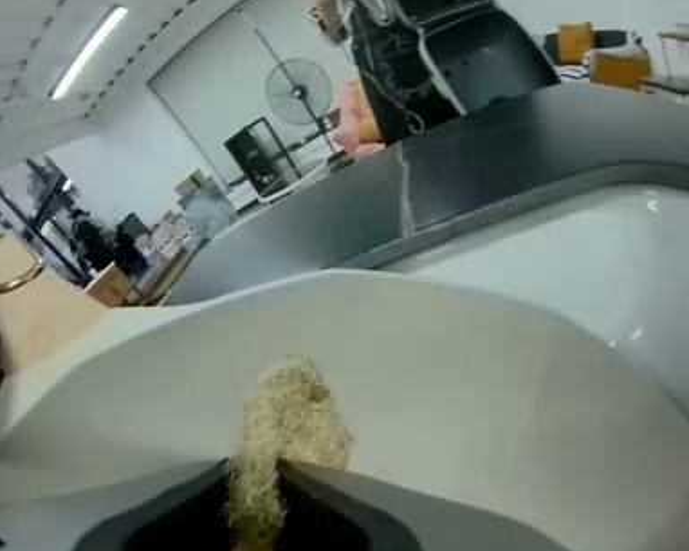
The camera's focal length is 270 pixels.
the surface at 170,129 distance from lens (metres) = 3.39
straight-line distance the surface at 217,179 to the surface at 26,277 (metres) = 4.55
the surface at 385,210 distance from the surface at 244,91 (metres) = 4.34
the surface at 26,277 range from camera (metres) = 0.08
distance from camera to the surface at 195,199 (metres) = 3.65
